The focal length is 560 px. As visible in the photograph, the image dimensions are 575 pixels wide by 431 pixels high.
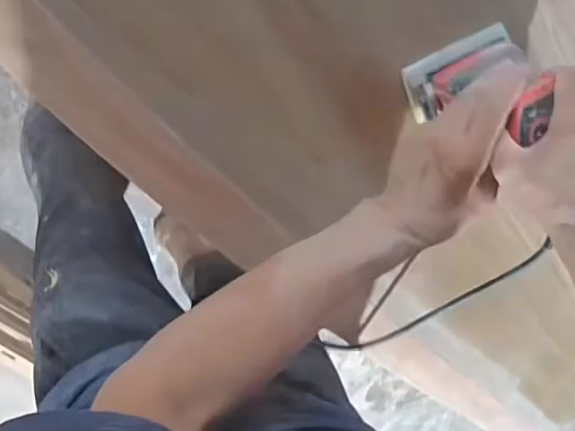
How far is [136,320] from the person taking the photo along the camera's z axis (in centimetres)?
52.2

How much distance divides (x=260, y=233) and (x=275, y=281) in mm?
123

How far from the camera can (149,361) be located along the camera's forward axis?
0.327 metres

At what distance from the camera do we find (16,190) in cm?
109.5

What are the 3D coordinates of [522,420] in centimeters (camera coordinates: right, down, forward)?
(41.2, 38.9, 89.8)

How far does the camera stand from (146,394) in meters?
0.311

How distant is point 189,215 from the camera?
1.548 feet

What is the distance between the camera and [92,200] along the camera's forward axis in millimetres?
613

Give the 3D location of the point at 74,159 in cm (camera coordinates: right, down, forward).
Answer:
(-26.4, -6.2, 64.3)

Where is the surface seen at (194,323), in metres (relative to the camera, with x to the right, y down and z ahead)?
(-0.061, 0.070, 0.351)

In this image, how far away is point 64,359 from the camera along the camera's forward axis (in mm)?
481

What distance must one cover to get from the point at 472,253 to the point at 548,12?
29.2 centimetres

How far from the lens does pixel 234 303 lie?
0.366 m

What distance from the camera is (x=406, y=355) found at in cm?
66.3
